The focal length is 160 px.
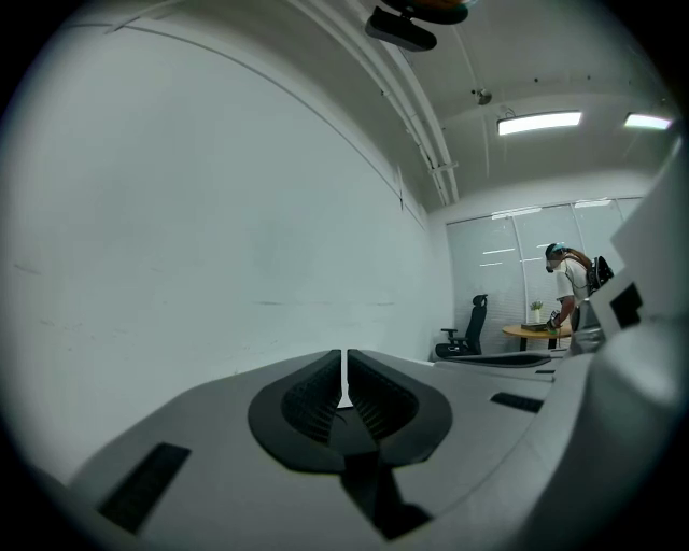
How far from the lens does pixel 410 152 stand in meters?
2.317

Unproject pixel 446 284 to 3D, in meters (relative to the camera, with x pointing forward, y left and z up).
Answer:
(2.374, -1.638, -0.159)

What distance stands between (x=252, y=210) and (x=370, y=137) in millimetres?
1367

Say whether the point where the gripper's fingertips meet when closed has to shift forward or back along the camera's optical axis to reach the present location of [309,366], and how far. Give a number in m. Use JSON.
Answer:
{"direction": "back", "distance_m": 0.027}

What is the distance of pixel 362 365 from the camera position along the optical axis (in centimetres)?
8.7

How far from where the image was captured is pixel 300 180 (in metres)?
0.586

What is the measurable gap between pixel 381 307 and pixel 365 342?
0.844ft

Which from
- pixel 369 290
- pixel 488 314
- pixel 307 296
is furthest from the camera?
pixel 488 314

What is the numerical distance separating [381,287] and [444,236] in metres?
2.183

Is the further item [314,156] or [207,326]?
[314,156]

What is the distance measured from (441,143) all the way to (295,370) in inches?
85.42

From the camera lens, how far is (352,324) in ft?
2.482

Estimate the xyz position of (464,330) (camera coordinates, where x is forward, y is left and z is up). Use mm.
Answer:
(2152, -1889, -887)

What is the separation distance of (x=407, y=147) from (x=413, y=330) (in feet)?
9.119

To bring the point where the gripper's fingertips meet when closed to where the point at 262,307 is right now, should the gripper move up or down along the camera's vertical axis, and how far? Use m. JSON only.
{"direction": "down", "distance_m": 0.041}

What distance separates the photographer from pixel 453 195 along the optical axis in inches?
87.02

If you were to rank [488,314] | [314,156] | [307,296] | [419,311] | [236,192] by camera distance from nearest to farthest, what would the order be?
[236,192], [307,296], [314,156], [419,311], [488,314]

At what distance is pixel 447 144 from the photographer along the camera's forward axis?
1951 millimetres

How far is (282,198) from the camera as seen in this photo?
1.699 ft

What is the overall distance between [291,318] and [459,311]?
8.765 ft

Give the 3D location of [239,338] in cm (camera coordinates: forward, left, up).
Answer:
(38.0, 28.4, -17.3)

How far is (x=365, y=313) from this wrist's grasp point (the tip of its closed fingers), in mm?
760

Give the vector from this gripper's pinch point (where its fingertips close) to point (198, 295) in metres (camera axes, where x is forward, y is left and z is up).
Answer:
(0.203, 0.359, 0.004)

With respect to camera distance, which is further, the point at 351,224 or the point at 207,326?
the point at 351,224

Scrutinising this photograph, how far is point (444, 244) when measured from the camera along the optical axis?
96.72 inches

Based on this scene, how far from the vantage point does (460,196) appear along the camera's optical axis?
2316 millimetres

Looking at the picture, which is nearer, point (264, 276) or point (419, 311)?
point (264, 276)
